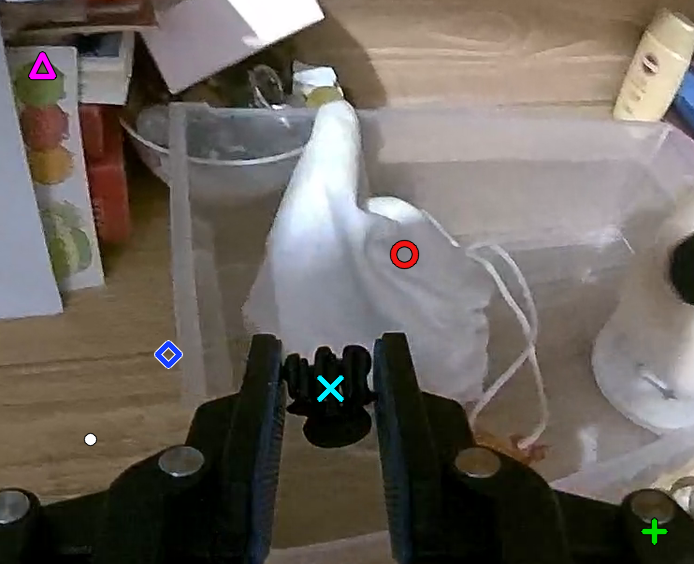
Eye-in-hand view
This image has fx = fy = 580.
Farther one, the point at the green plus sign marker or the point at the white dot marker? Looks like the point at the white dot marker.
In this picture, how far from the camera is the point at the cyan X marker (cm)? About 12 cm from the camera.
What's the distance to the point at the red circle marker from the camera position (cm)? Somewhere near 17 cm.
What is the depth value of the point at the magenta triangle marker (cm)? Depth: 16 cm.
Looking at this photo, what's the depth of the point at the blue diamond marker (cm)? I'd say 22 cm.
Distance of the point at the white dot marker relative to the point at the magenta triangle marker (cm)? ~13 cm
